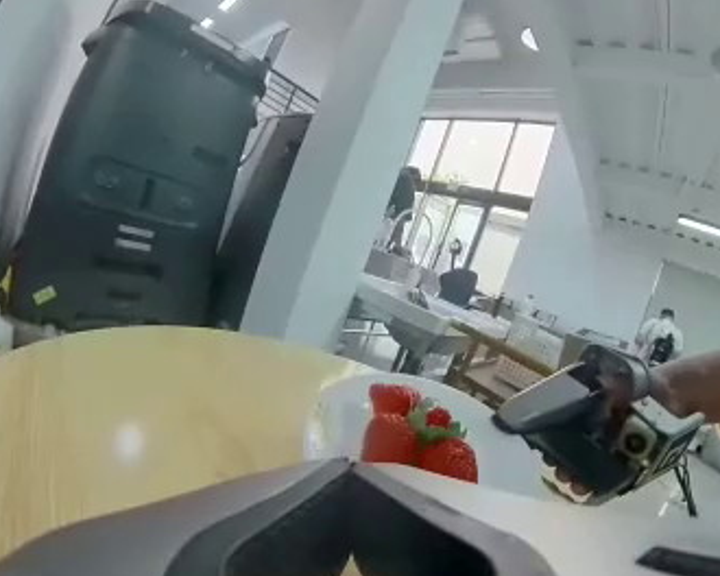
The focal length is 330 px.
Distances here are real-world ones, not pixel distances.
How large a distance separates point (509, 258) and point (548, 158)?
1.87m

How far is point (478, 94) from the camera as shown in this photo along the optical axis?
5.43 m

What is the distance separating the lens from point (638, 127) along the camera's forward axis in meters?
2.23

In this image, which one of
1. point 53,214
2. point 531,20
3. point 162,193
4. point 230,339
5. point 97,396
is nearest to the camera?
point 97,396

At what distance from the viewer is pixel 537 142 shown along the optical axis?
5165 mm

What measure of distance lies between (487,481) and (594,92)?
3.16 m

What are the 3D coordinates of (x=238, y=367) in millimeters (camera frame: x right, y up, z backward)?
(-131, -86, -338)

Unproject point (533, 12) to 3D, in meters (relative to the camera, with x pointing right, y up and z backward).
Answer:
(1.006, 1.598, -1.451)

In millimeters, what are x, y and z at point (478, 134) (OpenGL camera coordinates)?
(2315, 2998, -5891)

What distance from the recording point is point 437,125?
21.338ft

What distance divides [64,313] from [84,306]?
56 mm

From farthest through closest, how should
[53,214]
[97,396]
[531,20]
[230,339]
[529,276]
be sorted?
[529,276]
[531,20]
[53,214]
[230,339]
[97,396]

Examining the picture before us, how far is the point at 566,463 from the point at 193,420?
0.918 ft

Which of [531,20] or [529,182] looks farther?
[529,182]

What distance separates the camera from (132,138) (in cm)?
68.6

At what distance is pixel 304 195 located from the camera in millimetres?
857

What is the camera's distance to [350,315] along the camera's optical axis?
38.79 inches

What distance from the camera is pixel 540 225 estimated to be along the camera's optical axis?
5008 mm

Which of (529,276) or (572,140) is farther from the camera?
(529,276)

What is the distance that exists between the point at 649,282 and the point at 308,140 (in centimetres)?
532.3

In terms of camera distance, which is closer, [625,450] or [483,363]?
[625,450]

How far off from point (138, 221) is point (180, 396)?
730 millimetres

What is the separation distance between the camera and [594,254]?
444.6 centimetres
